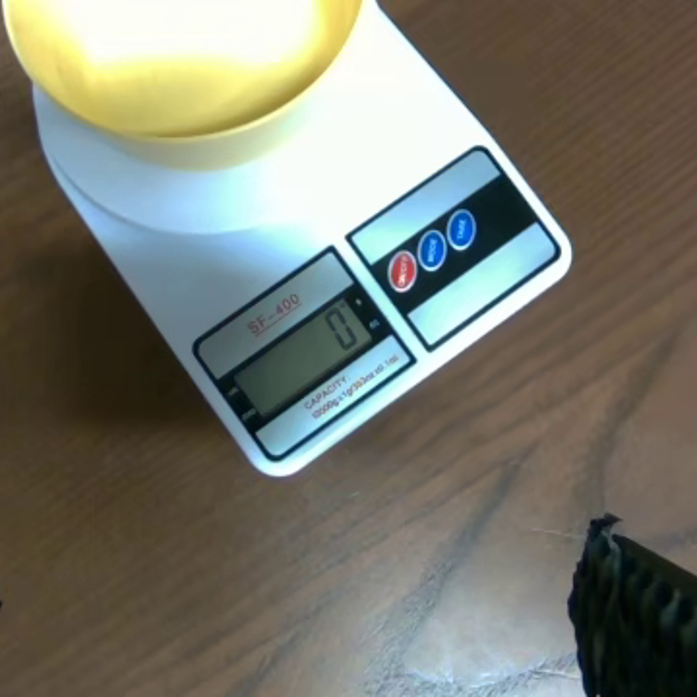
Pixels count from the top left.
Find the distance between the display and the camera. Give it in inches. Answer in a sentence.
Answer:
The distance between the camera and the display comes out to 9.5 in.
From end to end, how long is the display, in inches? Answer in a sentence.
Answer:
Measured along its longest side, the display is about 2.0 in.
Is the display's width under 2 in?
Answer:
Yes
